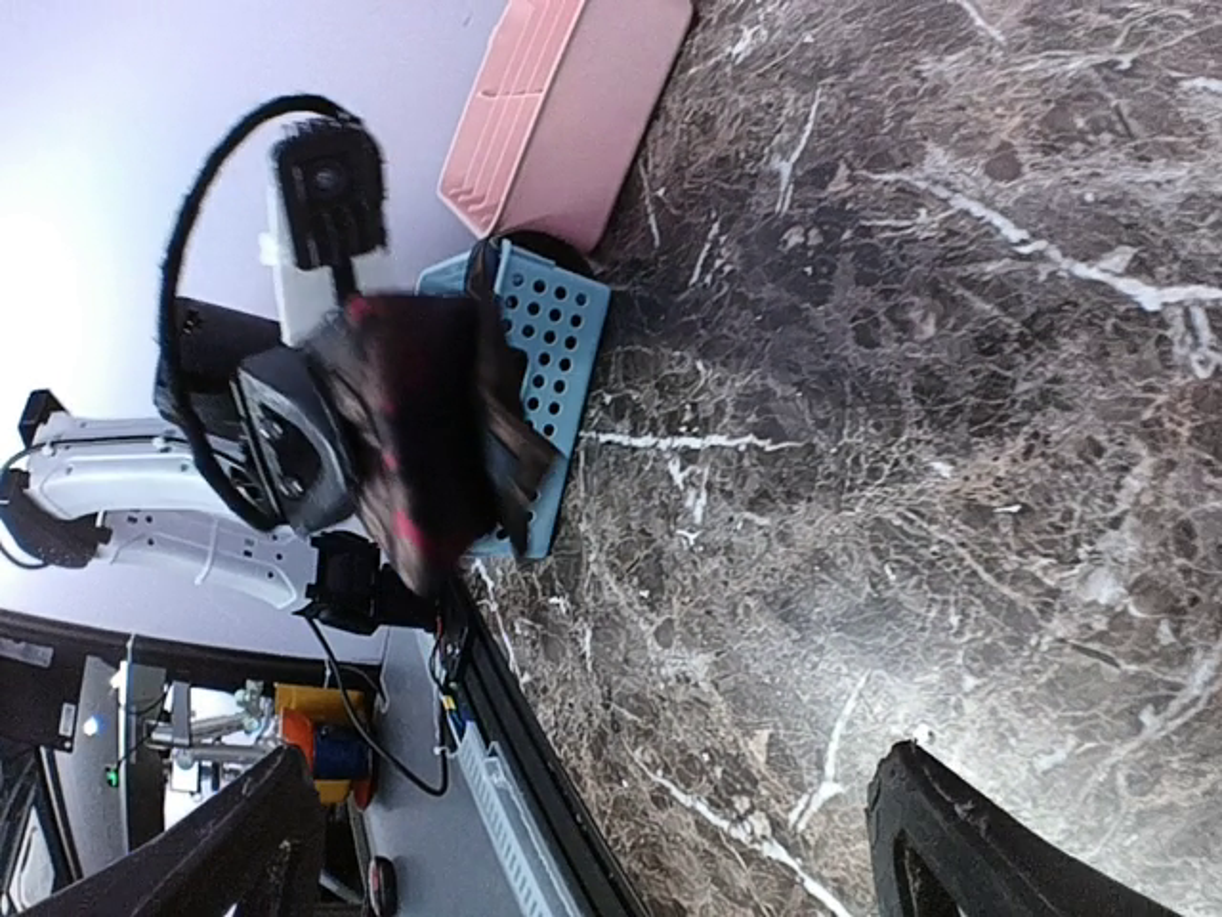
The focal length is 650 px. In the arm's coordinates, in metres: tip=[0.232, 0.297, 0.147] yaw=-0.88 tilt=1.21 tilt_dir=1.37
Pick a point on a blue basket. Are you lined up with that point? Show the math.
Blue basket: pixel (554, 306)
Going straight down, the gripper lands at: (1001, 716)
Gap right in the picture ≈ -0.218 m
Gap up in the picture ≈ 0.254 m
Picture right, in the arm's axes = (cos(yaw), sin(yaw)) = (cos(-0.88), sin(-0.88)) = (0.637, -0.771)
Picture up, in the arm's axes = (-sin(yaw), cos(yaw)) = (0.771, 0.637)
Move = gap right × picture right + gap up × picture up = -0.218 × (0.637, -0.771) + 0.254 × (0.771, 0.637) = (0.057, 0.330) m
Goal = tip + move = (0.232, 0.297) + (0.057, 0.330) = (0.289, 0.627) m
Distance to move = √(0.057² + 0.330²) = 0.335 m
Lined up (within 0.02 m)? 0.335 ≥ 0.02, so no
